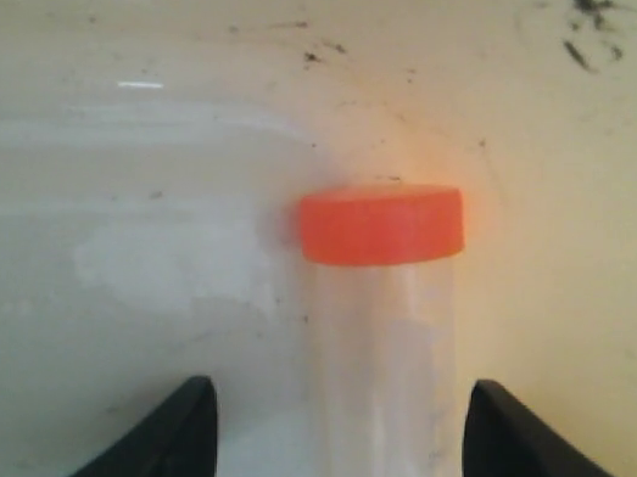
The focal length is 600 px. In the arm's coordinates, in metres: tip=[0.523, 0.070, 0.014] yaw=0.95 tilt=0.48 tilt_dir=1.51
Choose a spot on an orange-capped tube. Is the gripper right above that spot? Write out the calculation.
Orange-capped tube: pixel (389, 452)
Where the gripper would land: (319, 399)
Offset right in the picture ≈ 0.018 m
Offset up in the picture ≈ -0.014 m
Picture right, in the arm's axes = (cos(yaw), sin(yaw)) = (cos(0.95), sin(0.95)) = (0.582, 0.813)
Picture up, in the arm's axes = (-sin(yaw), cos(yaw)) = (-0.813, 0.582)
Move = offset right · picture right + offset up · picture up = 0.018 · (0.582, 0.813) + (-0.014) · (-0.813, 0.582) = (0.022, 0.006) m
New position = tip + move = (0.523, 0.070) + (0.022, 0.006) = (0.545, 0.076) m
Distance to move = √(0.022² + 0.006²) = 0.023 m
Lined up (within 0.02 m)? 0.023 ≥ 0.02, so no
